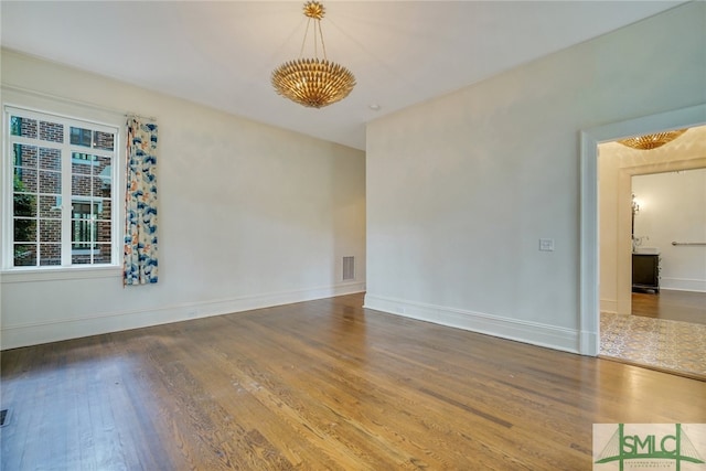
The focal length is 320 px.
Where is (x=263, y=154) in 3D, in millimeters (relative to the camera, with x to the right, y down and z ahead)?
(-1654, -1481, 5801)

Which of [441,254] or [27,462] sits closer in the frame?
[27,462]

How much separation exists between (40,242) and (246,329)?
8.87 ft

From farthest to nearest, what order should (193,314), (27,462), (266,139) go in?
(266,139), (193,314), (27,462)

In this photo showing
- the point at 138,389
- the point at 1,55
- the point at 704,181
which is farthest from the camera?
the point at 704,181

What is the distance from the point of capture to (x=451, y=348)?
3.65 meters

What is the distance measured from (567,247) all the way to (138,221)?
5.41m

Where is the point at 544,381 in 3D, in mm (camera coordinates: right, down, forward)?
(1686, 1282, 2777)

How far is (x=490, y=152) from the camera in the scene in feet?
13.6

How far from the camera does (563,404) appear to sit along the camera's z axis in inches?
93.7

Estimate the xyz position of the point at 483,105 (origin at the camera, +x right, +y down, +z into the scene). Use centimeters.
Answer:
(175, -174, 421)

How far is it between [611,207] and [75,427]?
23.5ft

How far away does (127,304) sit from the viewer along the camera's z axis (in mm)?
4375

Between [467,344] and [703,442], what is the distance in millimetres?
1994

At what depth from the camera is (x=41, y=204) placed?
387 cm

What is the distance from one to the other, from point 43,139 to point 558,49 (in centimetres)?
619

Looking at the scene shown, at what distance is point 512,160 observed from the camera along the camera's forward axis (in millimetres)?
3947

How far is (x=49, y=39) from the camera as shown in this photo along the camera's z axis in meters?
3.35

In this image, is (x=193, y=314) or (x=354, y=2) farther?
(x=193, y=314)

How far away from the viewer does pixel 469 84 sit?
428 centimetres

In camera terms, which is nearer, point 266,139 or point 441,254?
point 441,254

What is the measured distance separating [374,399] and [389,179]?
12.2 ft

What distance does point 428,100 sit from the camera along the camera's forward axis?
479cm
